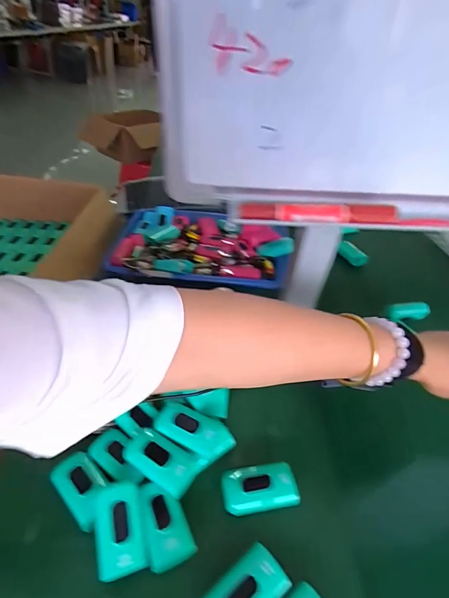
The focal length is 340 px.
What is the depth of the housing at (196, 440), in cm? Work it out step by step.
Edge pixels: (161, 409), (230, 450)
True size ≈ 8.1 cm
Size in the image = √((230 − 161)² + (450 − 409)²) = 80 px
Distance = focal length × true size ÷ size in the image = 340 × 8.1 ÷ 80 = 34.4 cm
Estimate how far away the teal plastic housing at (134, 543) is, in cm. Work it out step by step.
Edge pixels: (112, 484), (124, 577)
True size ≈ 7.8 cm
Size in the image = √((124 − 112)² + (577 − 484)²) = 94 px
Distance = focal length × true size ÷ size in the image = 340 × 7.8 ÷ 94 = 28.2 cm
